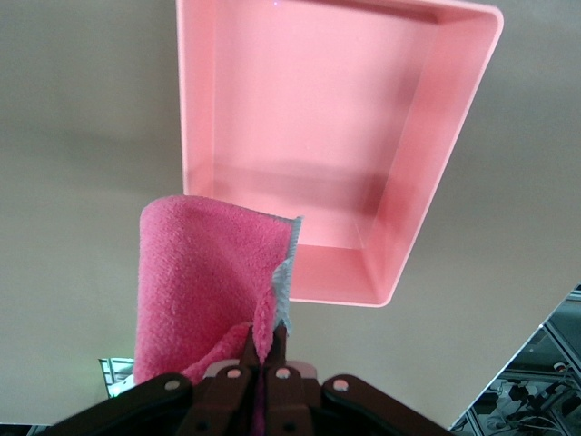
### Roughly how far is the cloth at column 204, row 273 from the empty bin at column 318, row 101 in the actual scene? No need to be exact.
About 10 inches.

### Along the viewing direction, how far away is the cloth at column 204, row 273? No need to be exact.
Maybe 8 inches.

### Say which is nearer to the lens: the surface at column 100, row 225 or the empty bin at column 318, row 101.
Looks like the empty bin at column 318, row 101.

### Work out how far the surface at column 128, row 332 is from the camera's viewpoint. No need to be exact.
About 24 inches.

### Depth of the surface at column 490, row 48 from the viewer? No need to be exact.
It's about 11 inches away.

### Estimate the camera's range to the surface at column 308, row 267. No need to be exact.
I'd estimate 18 inches.

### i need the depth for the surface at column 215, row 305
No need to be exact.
Roughly 7 inches from the viewpoint.

